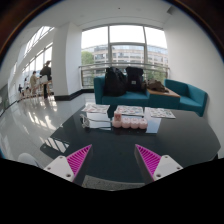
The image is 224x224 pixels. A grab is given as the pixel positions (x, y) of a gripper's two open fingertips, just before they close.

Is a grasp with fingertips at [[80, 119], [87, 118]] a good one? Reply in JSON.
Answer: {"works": true}

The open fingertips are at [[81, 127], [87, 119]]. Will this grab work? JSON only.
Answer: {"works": true}

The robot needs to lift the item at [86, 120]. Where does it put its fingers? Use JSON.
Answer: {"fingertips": [[80, 122], [91, 120]]}

